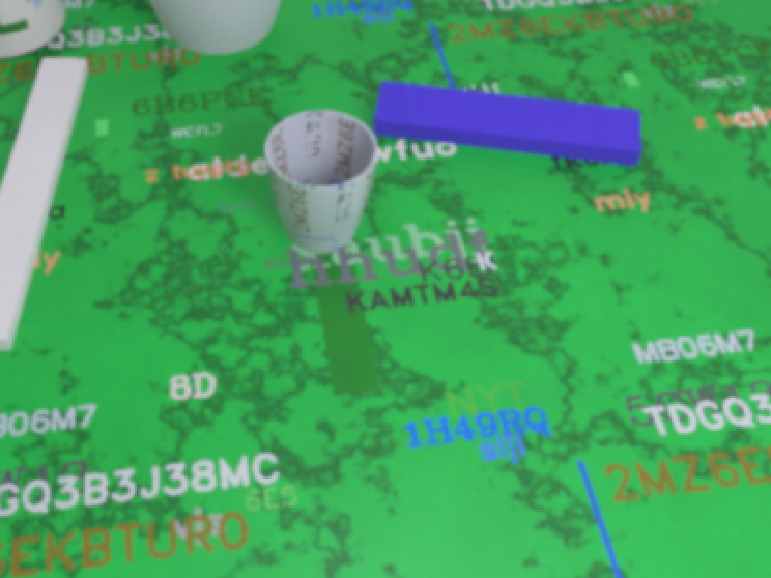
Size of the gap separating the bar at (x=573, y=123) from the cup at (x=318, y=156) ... 5.0 centimetres
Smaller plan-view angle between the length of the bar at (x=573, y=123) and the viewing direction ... 86°
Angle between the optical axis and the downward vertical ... 39°
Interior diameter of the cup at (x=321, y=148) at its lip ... 4.6 centimetres
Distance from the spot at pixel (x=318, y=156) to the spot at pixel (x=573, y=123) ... 13.5 centimetres
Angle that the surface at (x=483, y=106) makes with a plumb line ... 90°
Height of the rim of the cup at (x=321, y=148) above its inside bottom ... 4.6 centimetres
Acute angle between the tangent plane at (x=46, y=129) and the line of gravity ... 90°
